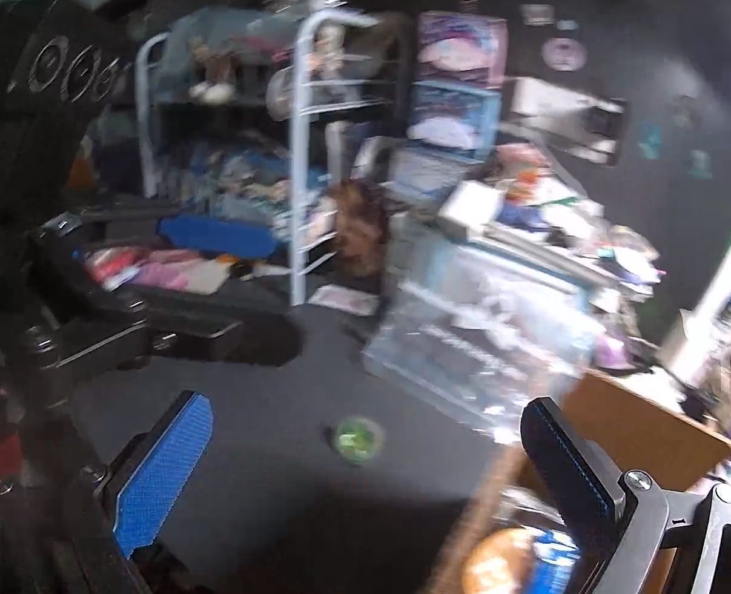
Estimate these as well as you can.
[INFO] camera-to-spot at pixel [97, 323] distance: 0.075 m.
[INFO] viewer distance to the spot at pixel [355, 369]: 0.415 m.
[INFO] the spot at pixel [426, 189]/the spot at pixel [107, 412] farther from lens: The spot at pixel [426, 189].
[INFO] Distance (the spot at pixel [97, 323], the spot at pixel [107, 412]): 0.340 m.
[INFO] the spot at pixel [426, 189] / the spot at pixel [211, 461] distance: 0.380 m.
